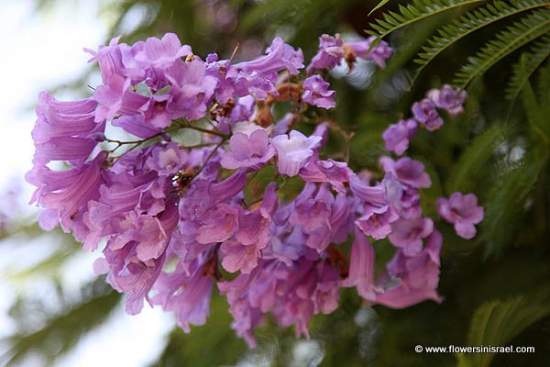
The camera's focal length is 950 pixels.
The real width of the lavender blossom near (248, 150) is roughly 2.7 cm.
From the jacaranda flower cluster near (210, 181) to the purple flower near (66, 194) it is 7.8 cm.
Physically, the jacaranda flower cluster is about 24.8 cm in length.
